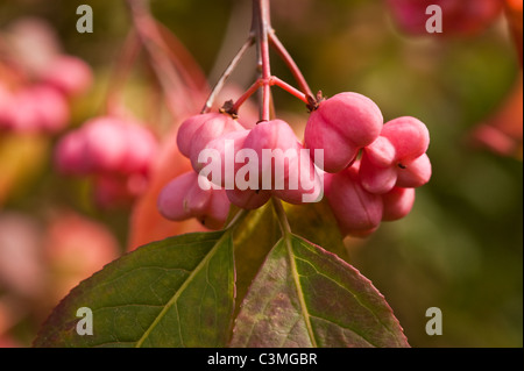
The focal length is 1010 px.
> How far from the camera would you say the cluster of pink berries located at (324, 156) is, in centimetres?
15.2
> Estimate the physical length of the cluster of pink berries located at (324, 156) from the picture. Measure in centimetres.
4.0
> Can I get the width of the ripe pink seed capsule located at (342, 128), in centimetres?
1.0
> What's the distance from my viewpoint to the ripe pink seed capsule located at (342, 128), in centimetres?
15.1
